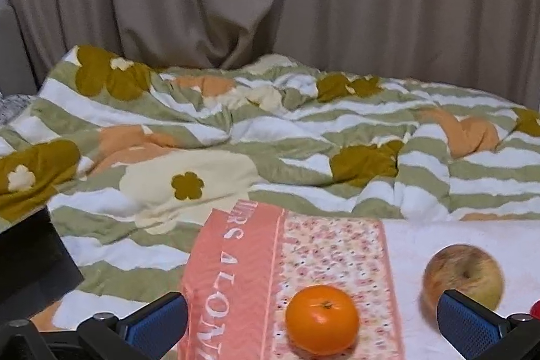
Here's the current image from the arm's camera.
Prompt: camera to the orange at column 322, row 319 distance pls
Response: 28.2 cm

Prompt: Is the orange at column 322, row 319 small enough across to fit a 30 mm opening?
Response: no

